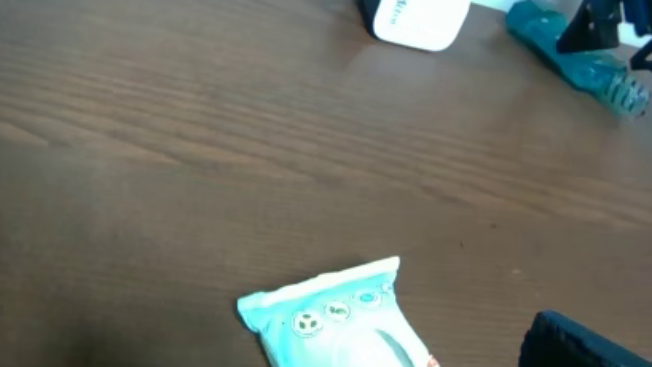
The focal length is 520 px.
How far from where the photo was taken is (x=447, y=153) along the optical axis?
1.337 feet

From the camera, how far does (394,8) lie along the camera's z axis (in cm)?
46.9

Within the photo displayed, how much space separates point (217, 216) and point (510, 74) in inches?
15.16

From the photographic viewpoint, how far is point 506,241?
1.190 ft

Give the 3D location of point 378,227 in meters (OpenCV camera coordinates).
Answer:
(0.031, 0.027, 0.326)

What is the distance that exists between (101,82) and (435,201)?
0.776 ft

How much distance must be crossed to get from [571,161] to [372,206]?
0.742ft

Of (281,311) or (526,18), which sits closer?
(281,311)

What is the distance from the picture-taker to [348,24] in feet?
1.618

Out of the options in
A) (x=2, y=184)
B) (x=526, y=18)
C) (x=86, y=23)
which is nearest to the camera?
(x=2, y=184)

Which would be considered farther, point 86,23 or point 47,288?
point 86,23

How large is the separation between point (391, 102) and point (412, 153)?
0.058 metres

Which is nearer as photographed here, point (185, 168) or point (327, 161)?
point (185, 168)

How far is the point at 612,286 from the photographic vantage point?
14.66 inches

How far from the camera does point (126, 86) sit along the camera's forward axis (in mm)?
325

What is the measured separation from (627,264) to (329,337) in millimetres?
271

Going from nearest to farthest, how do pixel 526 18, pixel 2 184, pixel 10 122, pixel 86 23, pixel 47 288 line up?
1. pixel 47 288
2. pixel 2 184
3. pixel 10 122
4. pixel 86 23
5. pixel 526 18

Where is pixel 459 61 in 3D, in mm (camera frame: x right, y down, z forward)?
(132, -122, 526)

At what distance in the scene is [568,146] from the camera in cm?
48.6

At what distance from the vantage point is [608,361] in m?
0.080

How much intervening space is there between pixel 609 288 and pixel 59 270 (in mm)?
343

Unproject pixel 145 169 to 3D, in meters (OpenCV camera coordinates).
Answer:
(-0.103, -0.008, 0.286)

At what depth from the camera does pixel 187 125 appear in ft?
1.057
